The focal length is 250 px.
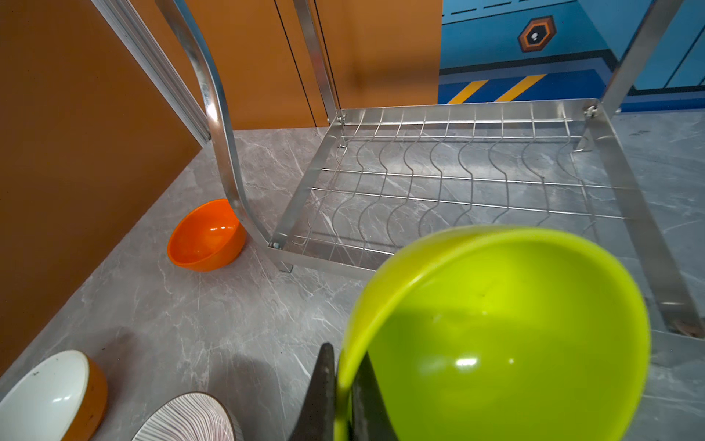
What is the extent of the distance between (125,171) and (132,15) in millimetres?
302

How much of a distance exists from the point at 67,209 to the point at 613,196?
867 mm

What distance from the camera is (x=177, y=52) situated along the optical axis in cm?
56.1

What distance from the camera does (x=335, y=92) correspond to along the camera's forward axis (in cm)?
53.0

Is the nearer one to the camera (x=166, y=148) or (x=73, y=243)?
(x=73, y=243)

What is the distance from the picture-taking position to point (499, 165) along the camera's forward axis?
14.99 inches

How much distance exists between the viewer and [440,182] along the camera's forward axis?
0.39 m

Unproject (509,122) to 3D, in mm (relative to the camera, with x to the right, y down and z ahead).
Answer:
(281, -147, 421)

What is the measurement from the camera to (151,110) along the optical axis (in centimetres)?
58.4

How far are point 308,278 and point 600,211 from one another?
375 mm

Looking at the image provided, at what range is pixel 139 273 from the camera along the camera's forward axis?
42.4cm

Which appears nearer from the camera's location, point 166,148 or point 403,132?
point 403,132

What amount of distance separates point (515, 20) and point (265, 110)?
516 mm

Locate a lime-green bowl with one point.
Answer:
(496, 336)

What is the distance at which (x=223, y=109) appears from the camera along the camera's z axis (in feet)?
0.75

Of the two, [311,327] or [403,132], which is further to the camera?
[403,132]

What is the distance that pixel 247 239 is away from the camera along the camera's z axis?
414 mm

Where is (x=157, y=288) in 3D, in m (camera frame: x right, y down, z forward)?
(-0.300, 0.109, 0.395)
